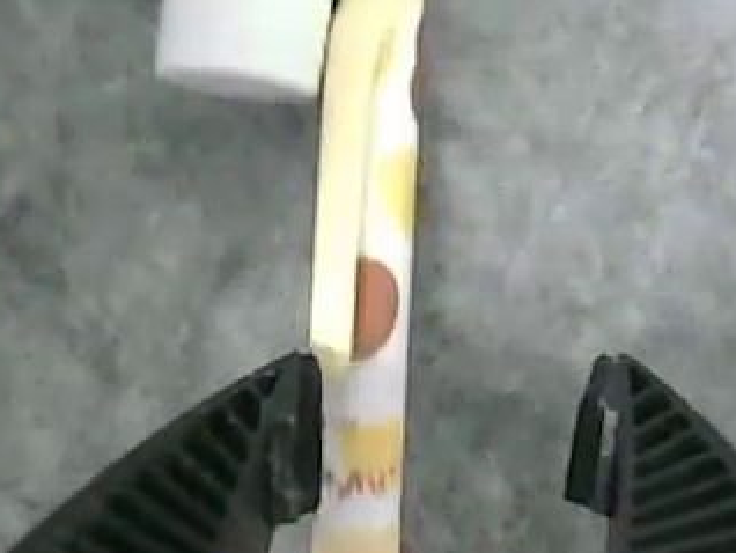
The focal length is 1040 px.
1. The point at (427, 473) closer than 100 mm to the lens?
no
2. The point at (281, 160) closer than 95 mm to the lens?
no
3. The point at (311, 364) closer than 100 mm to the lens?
no
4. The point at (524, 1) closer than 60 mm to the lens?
no
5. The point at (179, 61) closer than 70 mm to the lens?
no
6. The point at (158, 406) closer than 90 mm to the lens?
no
